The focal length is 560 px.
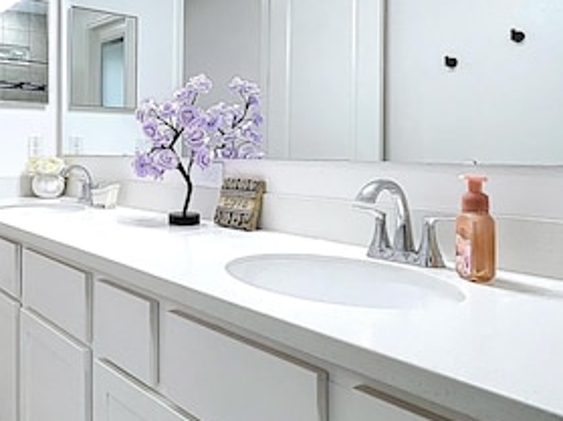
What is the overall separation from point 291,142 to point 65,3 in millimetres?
1462

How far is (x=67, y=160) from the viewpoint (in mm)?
2333

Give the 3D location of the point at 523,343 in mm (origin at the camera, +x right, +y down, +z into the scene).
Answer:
(258, 142, 735)

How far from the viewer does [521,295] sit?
973 millimetres

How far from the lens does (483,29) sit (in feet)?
3.72

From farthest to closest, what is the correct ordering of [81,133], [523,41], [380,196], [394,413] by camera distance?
1. [81,133]
2. [380,196]
3. [523,41]
4. [394,413]

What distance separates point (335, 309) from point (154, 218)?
1.06 meters

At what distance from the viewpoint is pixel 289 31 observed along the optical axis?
1.45m

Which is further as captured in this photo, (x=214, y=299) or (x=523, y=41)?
(x=523, y=41)

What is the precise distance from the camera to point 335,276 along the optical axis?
1187 mm

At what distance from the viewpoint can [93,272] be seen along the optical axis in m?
1.14

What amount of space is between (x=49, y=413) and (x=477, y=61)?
122 cm

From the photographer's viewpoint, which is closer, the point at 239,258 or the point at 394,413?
the point at 394,413

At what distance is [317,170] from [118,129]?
97cm

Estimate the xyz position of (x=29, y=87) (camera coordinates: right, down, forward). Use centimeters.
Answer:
(-110, -54, 224)

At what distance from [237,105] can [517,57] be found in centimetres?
72

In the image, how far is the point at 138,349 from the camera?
1.02 m

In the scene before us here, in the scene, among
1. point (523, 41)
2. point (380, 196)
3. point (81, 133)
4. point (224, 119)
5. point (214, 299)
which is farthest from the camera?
point (81, 133)

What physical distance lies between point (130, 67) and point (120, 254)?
1105 millimetres

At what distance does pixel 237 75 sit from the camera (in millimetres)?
1578

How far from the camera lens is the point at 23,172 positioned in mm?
2267

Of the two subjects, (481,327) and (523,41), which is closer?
(481,327)

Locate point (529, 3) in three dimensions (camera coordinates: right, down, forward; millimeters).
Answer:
(420, -372, 1070)
